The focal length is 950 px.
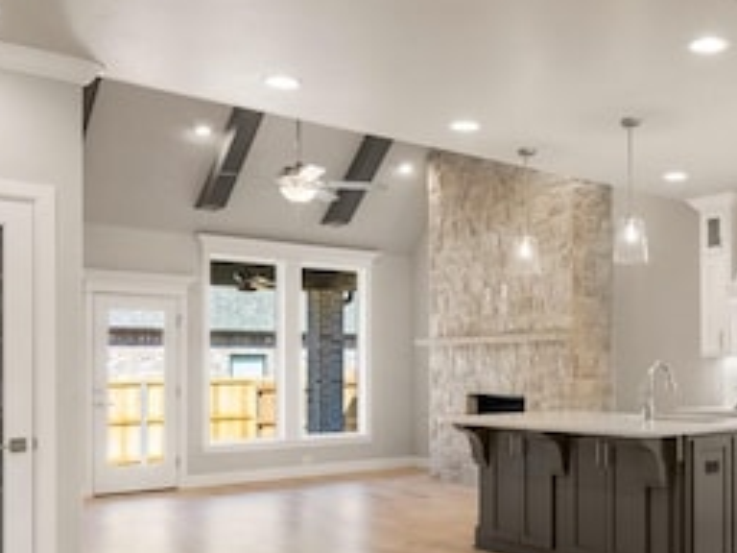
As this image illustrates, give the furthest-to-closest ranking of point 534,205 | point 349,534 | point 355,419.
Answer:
1. point 355,419
2. point 534,205
3. point 349,534

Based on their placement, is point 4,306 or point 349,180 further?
point 349,180

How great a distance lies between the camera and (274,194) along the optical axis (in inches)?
423

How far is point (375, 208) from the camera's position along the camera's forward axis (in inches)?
455

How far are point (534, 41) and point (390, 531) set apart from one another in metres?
4.28

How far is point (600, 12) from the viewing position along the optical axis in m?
4.03

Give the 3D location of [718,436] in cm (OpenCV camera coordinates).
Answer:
(202, 92, 522)

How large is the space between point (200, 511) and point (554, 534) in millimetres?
3972

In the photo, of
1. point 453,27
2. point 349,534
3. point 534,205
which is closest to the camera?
point 453,27

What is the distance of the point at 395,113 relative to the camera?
5746 millimetres

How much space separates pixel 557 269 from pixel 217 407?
4.10 meters

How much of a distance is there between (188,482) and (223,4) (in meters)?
7.16

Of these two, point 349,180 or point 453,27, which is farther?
point 349,180

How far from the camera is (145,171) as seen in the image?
10.1m

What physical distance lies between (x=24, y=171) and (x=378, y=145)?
5813mm

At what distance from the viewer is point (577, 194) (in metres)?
9.18

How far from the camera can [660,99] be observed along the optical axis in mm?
5209

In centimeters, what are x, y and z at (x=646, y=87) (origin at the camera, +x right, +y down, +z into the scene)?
(148, -102, 501)

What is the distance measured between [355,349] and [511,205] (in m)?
2.94

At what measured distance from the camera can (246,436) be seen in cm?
1108

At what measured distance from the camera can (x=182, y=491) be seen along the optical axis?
10273mm

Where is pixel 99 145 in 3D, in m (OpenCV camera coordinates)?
(-2.40, -1.18, 9.76)

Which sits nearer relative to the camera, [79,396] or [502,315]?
[79,396]
